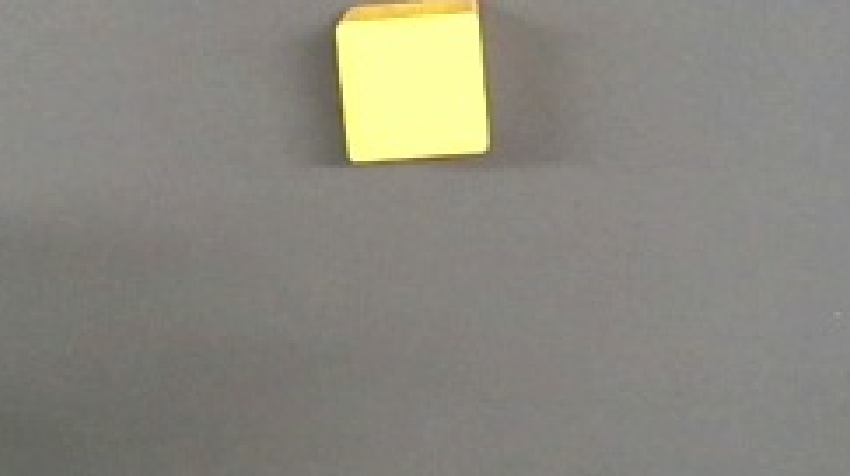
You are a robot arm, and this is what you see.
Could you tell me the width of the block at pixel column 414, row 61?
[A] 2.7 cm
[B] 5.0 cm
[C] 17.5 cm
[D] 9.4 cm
[B]

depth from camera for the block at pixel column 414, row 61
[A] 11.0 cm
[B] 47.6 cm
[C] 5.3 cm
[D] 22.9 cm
[B]

